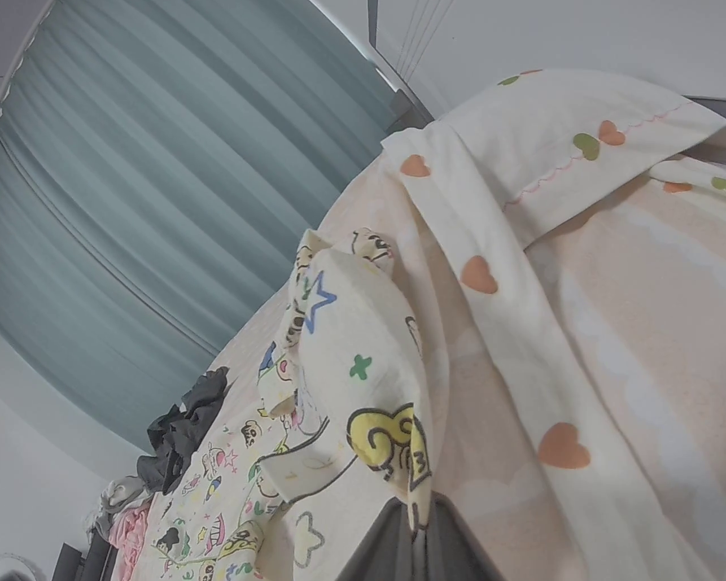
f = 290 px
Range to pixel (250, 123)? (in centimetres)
128.1 centimetres.
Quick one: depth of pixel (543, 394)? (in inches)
4.3 inches.
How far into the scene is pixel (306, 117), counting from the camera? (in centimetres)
132.8 centimetres.
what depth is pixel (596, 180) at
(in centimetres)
16.9 centimetres.
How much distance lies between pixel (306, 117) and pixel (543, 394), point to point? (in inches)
60.7 inches.
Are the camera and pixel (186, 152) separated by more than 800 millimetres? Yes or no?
Yes.
